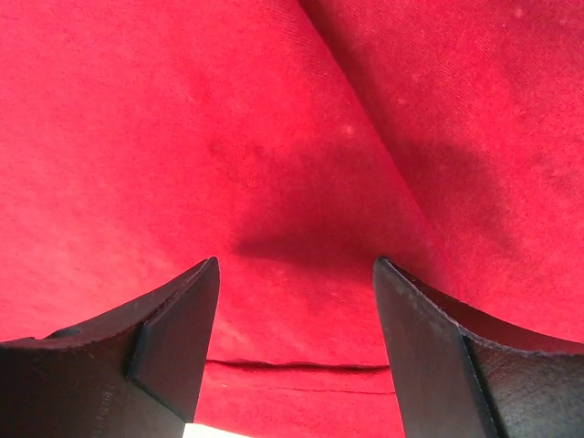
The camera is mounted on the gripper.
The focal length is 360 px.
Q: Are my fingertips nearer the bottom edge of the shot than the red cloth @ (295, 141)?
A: yes
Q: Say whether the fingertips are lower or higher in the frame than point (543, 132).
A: lower
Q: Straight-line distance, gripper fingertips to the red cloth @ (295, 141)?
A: roughly 2.0 in
